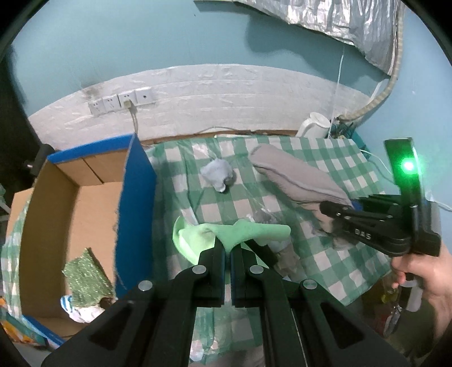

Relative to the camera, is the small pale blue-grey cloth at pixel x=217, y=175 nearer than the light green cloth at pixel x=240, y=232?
No

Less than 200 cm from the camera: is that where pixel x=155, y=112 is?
Yes

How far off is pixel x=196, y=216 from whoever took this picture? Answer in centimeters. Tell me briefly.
Depth: 28.3 cm.

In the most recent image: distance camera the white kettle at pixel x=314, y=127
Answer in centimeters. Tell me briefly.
I'd say 70.7 cm.

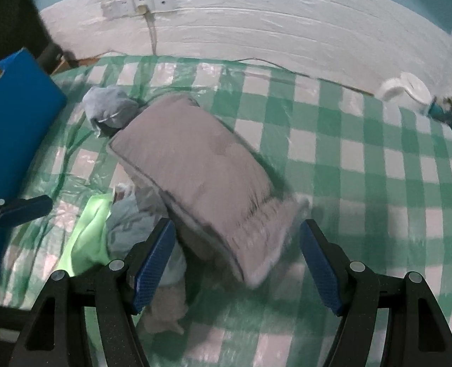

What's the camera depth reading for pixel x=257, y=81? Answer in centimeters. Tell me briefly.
Its depth is about 23.1 cm.

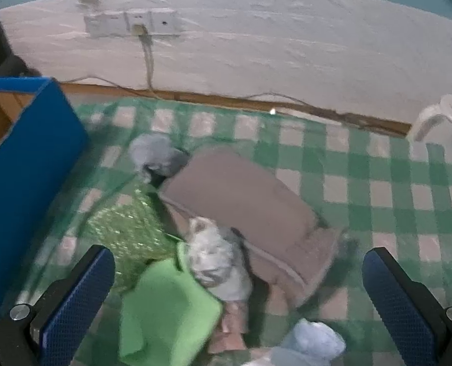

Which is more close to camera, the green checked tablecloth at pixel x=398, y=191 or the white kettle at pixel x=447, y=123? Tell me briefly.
The nearer one is the green checked tablecloth.

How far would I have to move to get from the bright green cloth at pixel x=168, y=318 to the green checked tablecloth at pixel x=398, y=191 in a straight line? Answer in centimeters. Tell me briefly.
About 30.0 cm, straight-line.

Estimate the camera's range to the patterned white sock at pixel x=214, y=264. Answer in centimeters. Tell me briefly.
The camera is 24.1 cm from the patterned white sock at pixel x=214, y=264.

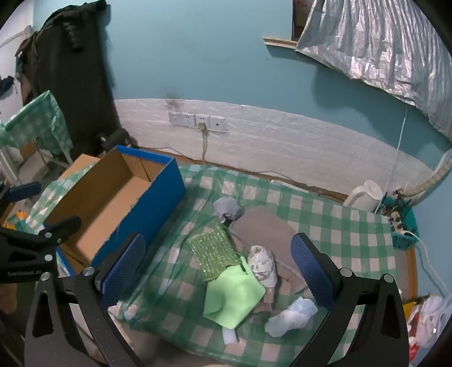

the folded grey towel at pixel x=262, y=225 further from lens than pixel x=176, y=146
No

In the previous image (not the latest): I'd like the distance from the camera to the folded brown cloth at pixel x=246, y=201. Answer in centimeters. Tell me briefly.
The folded brown cloth at pixel x=246, y=201 sits about 29.2 cm away.

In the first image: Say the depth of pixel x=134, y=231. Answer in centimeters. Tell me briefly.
It's about 18.4 cm away.

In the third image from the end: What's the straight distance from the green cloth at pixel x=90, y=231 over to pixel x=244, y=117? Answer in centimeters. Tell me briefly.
Roughly 18.8 cm in a straight line.

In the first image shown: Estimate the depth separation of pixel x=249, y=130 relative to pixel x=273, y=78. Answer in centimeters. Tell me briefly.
Around 27.0 cm, I think.

